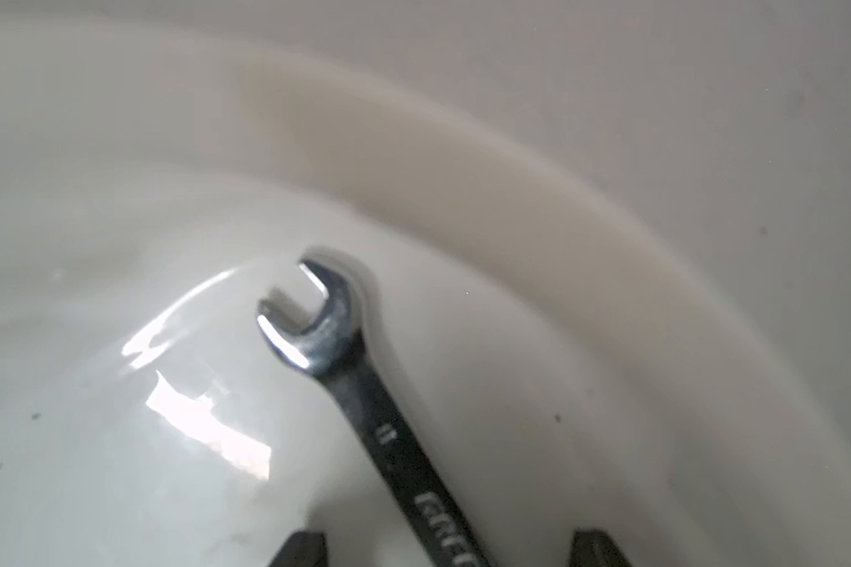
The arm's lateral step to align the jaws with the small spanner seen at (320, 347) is 1.8 centimetres left.
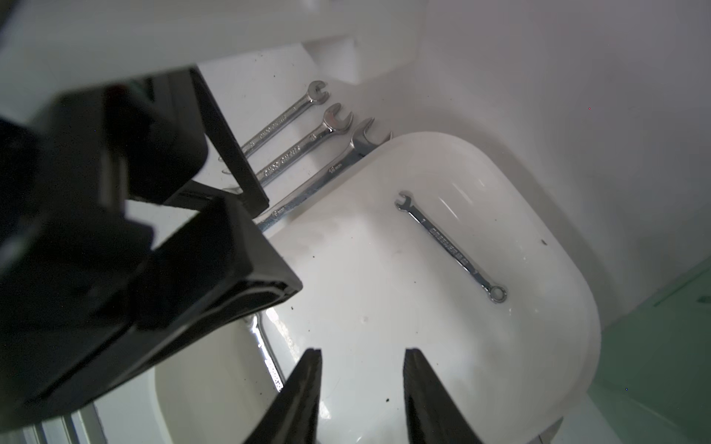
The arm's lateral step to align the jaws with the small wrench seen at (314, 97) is 3.9 centimetres left.
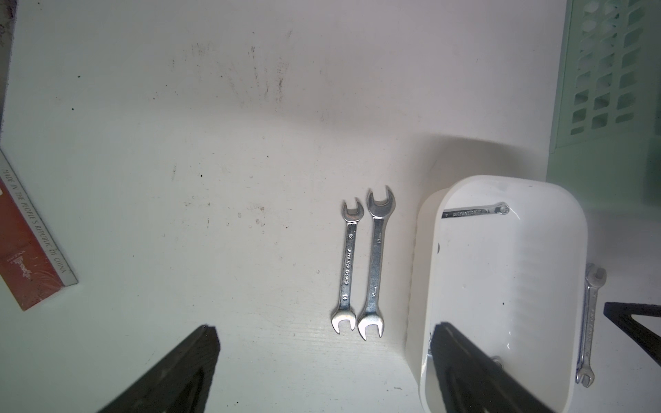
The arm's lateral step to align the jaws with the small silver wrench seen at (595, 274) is 35.6 centimetres right.
